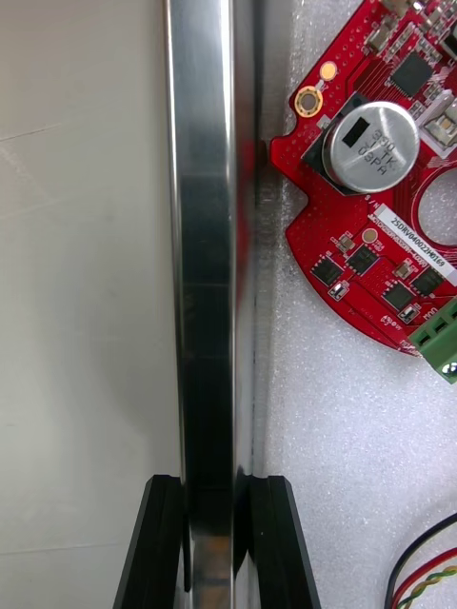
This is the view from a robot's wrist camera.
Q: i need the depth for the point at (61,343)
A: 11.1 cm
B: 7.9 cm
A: A
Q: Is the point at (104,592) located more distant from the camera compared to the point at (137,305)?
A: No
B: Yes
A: B
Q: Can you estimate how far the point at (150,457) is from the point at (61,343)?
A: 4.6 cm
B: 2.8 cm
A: A
